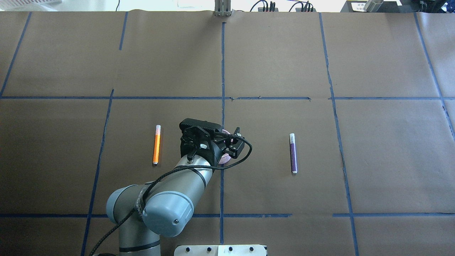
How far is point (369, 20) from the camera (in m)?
1.028
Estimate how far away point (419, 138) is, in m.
0.852
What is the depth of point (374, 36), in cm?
99.5
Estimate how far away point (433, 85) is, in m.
0.928
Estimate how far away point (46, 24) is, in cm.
101.2
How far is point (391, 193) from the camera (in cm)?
78.7
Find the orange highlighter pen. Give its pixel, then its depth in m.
(155, 158), 0.809 m
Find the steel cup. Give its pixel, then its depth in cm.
(371, 6), 106.9 cm
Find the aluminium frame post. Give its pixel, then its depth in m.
(222, 8), 0.992 m
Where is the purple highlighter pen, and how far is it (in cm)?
(292, 138), 84.1 cm
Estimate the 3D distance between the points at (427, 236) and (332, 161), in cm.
33.8
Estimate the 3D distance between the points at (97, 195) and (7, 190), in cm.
27.3
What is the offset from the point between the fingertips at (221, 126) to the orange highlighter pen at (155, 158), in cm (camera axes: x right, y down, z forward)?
-21.8, 10.3, 13.4
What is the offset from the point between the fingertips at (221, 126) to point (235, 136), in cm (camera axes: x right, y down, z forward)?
3.7, 2.4, -5.5
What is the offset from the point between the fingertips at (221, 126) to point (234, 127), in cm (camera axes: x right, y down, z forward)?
4.0, 0.0, 18.3
